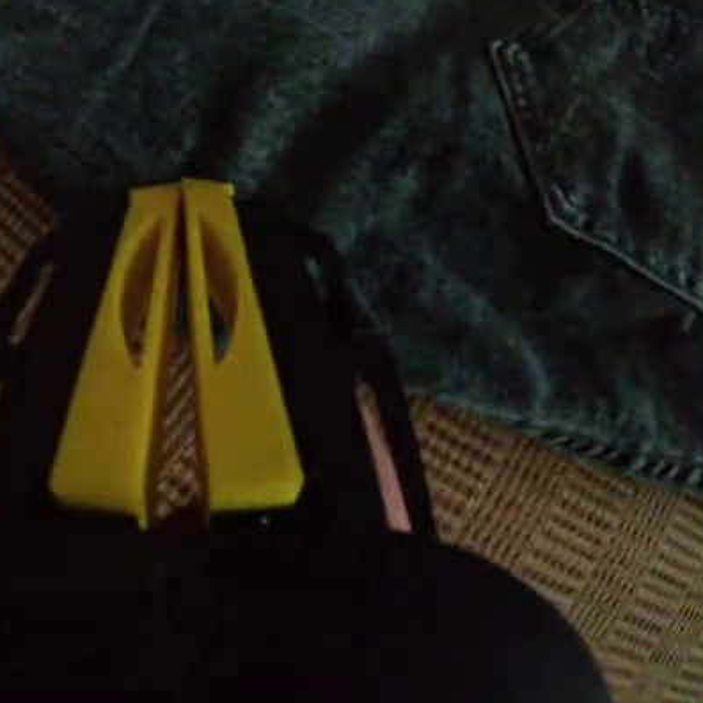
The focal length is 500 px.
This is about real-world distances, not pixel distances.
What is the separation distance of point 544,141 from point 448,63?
6.4 centimetres

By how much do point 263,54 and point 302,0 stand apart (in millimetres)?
46

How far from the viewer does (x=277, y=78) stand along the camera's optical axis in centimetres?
22.3

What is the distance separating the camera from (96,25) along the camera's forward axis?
207mm

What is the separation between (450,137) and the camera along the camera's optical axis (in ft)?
0.760

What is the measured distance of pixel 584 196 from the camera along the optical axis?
236 millimetres

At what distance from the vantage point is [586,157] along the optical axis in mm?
240

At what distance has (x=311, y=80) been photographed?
0.739ft

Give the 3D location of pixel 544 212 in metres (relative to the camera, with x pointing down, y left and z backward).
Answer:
(-0.058, -0.093, -0.230)

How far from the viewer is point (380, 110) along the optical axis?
0.752 ft

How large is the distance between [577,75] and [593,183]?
0.065 m

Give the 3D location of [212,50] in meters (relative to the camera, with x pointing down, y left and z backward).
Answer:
(-0.153, 0.066, -0.220)

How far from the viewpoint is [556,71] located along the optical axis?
0.807ft

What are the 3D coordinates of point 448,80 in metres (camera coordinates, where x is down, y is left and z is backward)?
(-0.133, -0.057, -0.239)

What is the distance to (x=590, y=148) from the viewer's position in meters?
0.241
